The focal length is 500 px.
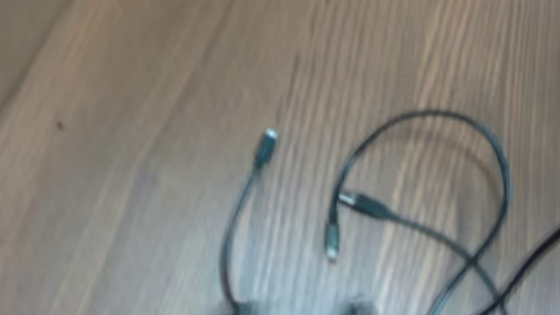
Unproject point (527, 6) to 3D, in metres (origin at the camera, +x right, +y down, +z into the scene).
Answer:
(0.248, -0.151, 0.484)

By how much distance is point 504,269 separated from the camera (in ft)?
1.25

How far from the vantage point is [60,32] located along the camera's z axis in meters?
0.52

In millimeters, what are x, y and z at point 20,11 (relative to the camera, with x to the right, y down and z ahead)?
(-247, -139, 481)

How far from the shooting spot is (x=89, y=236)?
0.43m

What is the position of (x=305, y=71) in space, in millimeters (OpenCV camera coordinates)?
(25, -83, 475)

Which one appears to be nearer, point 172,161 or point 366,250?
point 366,250

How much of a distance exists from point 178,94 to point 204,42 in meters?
0.06

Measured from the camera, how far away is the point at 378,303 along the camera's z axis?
380 millimetres

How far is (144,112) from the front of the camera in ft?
1.55

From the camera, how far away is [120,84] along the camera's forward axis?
0.49m

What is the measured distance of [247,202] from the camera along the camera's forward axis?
0.42m

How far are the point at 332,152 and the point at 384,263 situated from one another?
0.11m

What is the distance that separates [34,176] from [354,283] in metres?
0.30

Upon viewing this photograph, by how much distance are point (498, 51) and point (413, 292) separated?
0.808ft

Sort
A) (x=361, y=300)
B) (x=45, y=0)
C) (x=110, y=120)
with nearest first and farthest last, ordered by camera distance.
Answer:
(x=361, y=300), (x=110, y=120), (x=45, y=0)

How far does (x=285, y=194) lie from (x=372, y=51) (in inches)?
6.61

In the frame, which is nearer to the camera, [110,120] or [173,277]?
[173,277]

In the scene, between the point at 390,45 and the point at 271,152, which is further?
the point at 390,45

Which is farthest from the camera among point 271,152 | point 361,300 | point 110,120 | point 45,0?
point 45,0

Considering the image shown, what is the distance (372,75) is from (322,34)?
6.9 centimetres

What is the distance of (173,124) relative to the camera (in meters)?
0.46

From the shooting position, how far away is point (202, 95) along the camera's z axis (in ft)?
1.55
